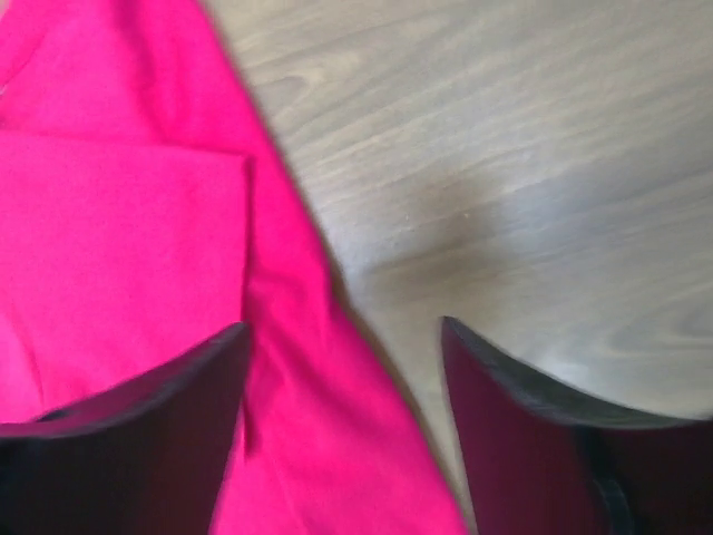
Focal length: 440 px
* **line length the surface at 449,140 to the surface at 513,293:** 3 inches
* **dist the surface at 54,130 to the surface at 615,25:** 11 inches
* **range to the surface at 54,130:** 9 inches
